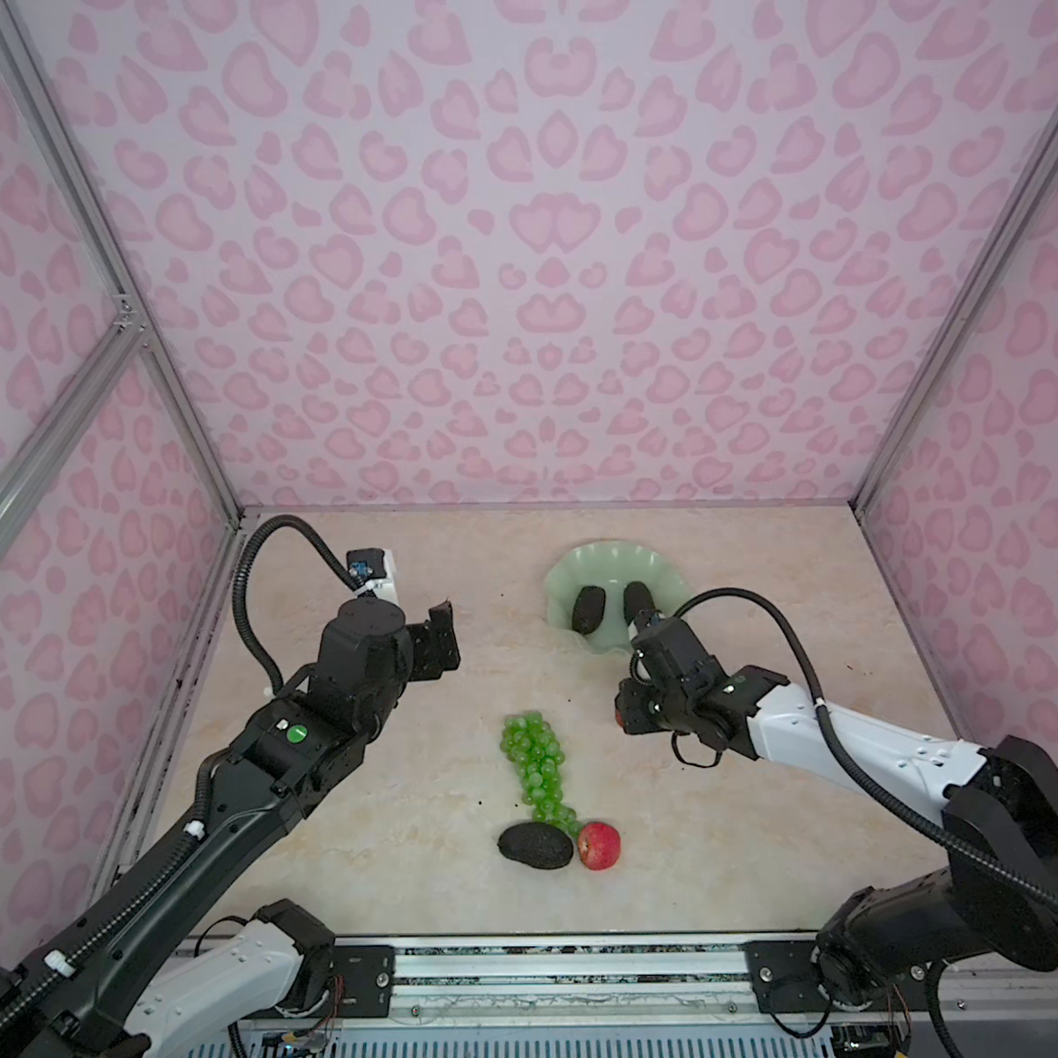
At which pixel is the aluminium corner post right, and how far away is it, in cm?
(990, 263), 89.1 cm
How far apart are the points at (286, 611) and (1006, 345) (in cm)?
113.9
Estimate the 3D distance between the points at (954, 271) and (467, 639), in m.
0.89
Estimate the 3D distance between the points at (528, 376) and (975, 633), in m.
0.79
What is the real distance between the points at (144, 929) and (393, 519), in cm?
86.6
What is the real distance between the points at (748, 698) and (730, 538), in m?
0.63
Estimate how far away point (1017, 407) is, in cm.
90.2
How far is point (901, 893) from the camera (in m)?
0.59
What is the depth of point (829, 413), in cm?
111.6
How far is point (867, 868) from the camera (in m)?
0.83
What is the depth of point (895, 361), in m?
1.04
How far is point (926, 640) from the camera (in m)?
1.09
